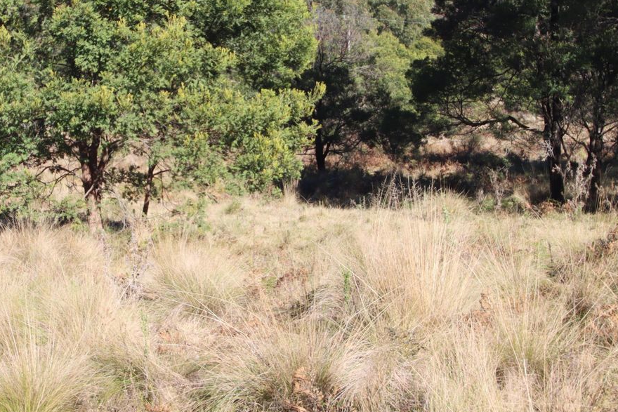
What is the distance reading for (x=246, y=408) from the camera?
4471mm

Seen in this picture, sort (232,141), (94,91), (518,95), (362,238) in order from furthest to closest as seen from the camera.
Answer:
1. (518,95)
2. (232,141)
3. (94,91)
4. (362,238)

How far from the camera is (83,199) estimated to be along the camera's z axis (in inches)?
415

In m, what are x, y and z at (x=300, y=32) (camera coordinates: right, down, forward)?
(-0.15, -2.75, 11.88)

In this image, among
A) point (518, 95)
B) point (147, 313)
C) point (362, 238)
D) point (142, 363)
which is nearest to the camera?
point (142, 363)

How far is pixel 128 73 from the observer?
9.15 meters

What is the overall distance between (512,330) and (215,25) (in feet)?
24.2

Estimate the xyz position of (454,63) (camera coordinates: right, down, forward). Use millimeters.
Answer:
(3396, -3402, 18253)

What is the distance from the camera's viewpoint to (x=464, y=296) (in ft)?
18.3

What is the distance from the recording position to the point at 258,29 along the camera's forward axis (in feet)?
36.7

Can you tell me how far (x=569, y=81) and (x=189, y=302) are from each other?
12.1 meters

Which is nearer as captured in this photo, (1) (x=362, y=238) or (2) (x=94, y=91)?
(1) (x=362, y=238)

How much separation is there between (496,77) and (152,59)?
1055 centimetres

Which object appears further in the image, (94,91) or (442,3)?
(442,3)

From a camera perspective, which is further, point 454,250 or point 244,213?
point 244,213

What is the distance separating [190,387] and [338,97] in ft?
65.9

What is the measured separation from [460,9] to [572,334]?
14.5m

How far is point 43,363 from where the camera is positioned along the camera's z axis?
15.2 feet

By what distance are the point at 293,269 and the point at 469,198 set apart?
10.9 m

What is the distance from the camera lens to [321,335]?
4898 millimetres

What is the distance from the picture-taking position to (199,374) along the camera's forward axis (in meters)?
4.85

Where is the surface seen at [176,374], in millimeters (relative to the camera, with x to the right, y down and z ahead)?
(-857, 1081, 4836)

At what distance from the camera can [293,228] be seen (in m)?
13.4
